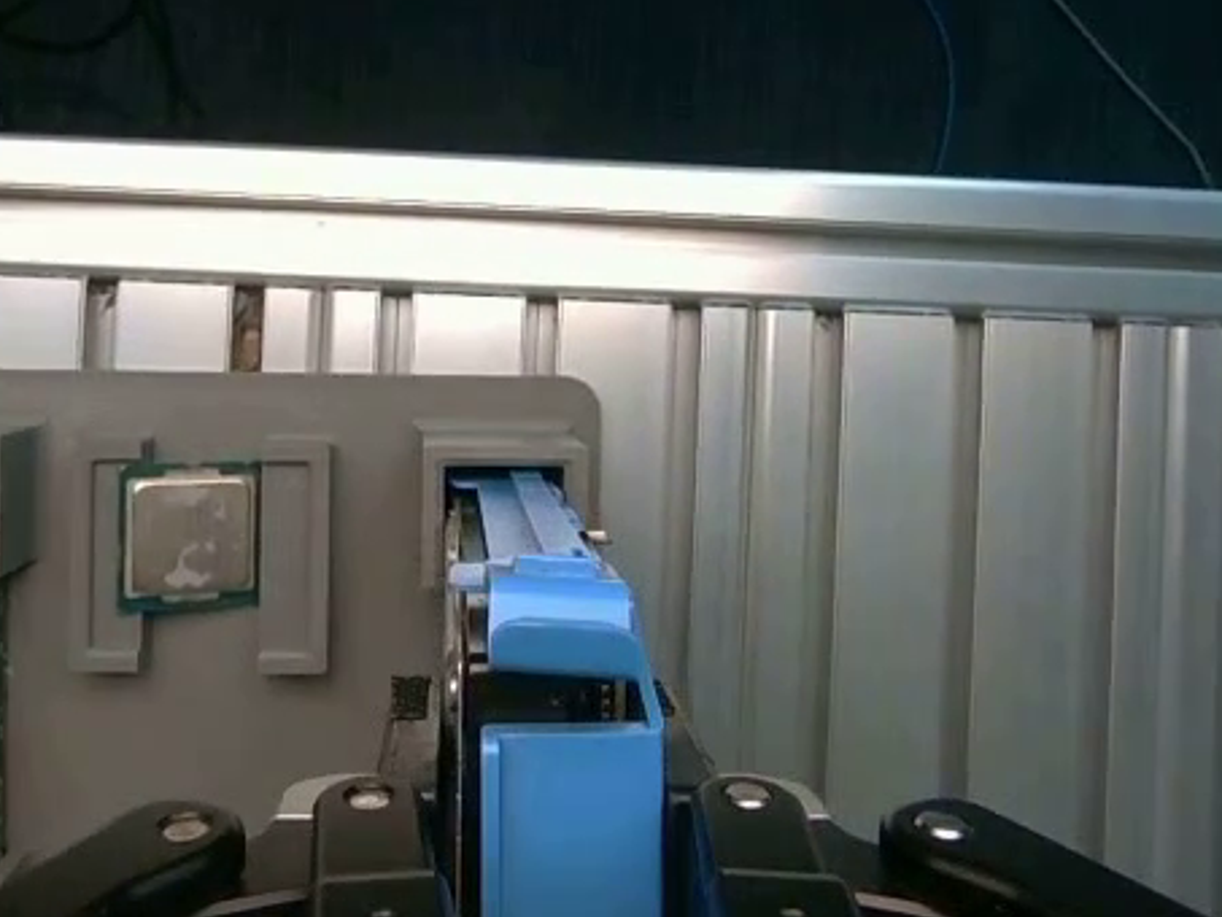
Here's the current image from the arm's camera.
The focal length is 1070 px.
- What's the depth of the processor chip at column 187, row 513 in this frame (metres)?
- 0.271 metres.
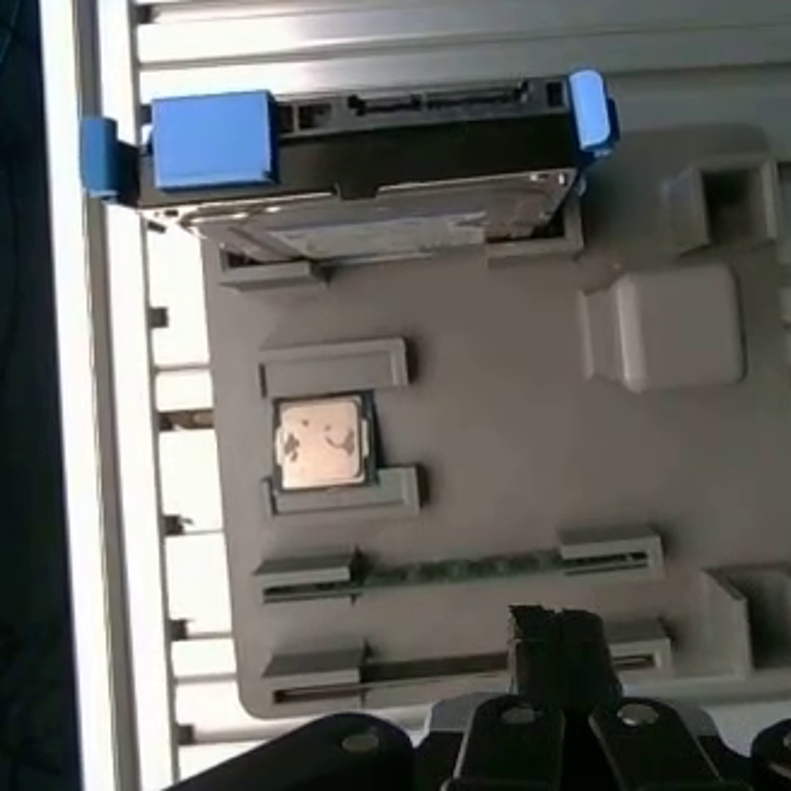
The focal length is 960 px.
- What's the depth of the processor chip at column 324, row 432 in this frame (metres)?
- 0.350 metres.
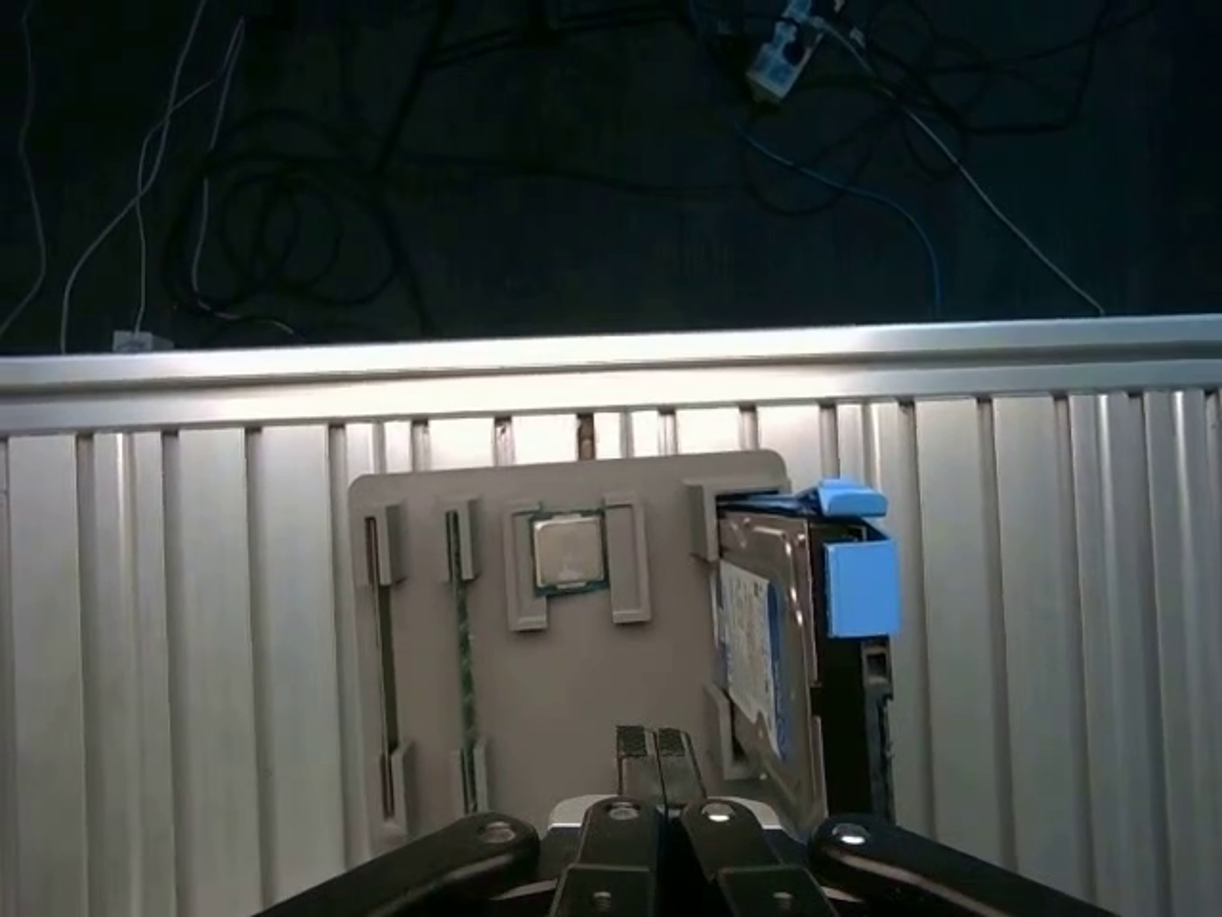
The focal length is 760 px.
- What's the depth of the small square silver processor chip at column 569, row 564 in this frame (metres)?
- 0.347 metres.
